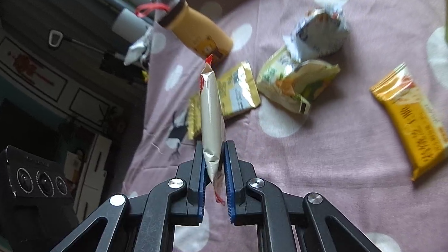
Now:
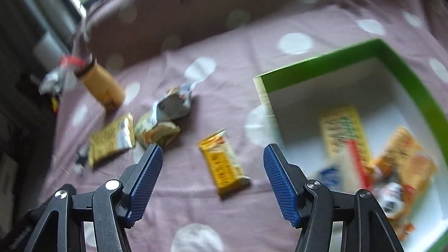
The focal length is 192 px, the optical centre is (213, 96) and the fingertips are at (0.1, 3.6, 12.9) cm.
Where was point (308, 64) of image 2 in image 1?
out of view
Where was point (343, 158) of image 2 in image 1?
out of view
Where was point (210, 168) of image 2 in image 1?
[401, 132]
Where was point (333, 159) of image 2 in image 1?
out of view
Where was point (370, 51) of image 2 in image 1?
out of view
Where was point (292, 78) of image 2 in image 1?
out of view
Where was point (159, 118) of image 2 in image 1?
[303, 54]
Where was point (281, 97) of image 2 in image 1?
out of view
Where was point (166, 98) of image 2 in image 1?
[309, 22]
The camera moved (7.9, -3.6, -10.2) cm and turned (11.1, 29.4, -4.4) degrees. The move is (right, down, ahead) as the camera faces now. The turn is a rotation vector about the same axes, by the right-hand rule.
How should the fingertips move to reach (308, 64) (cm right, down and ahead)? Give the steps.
Same point in image 1: out of view, so can't triangulate
Depth ≈ 21.3 cm
Right of the camera ≈ 11.6 cm
Down from the camera ≈ -3.9 cm
From the fingertips = (right, down, depth) - fingertips = (11.6, -3.9, 21.3) - (0.1, 3.6, 12.9) = (11.5, -7.5, 8.4) cm
Between the fingers? no
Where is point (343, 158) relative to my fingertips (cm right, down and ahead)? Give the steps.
Same point in image 1: out of view, so can't triangulate
Depth ≈ 12.0 cm
Right of the camera ≈ 10.2 cm
Down from the camera ≈ 4.8 cm
From the fingertips = (right, down, depth) - fingertips = (10.2, 4.8, 12.0) - (0.1, 3.6, 12.9) = (10.1, 1.2, -0.9) cm
Between the fingers? no
